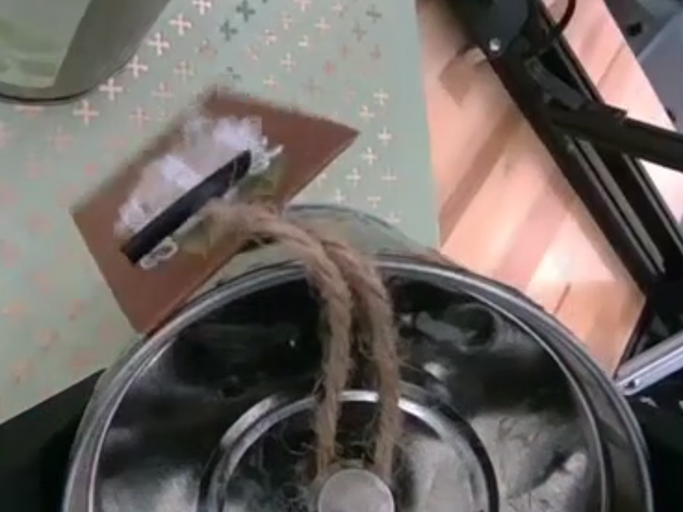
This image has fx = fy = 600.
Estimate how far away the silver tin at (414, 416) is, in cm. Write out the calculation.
Actual size: about 7.3 cm
Opposite edges: (86, 416), (631, 416)
Apparent size = 631 - 86 = 545 px
Distance = focal length * actual size / apparent size = 600 * 7.3 / 545 = 8.0 cm
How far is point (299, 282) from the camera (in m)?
0.080
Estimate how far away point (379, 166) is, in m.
0.255
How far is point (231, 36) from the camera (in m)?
0.224
